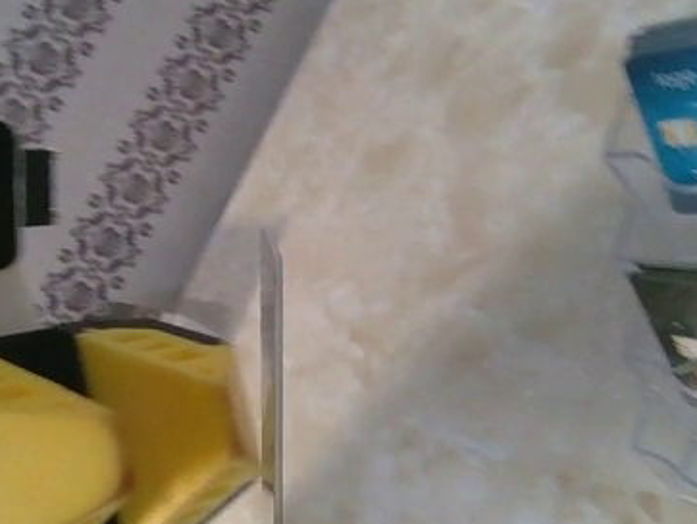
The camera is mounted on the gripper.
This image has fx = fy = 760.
### What depth would a depth sensor at the camera report for the spot at pixel (224, 120)? (in centimeters)
About 77.1 cm

### If I'm looking through this camera, how far away is the spot at pixel (56, 338)? (in centimeters)
About 19.5 cm

### what depth is the spot at pixel (642, 78) at
(in centimeters)
About 22.8 cm

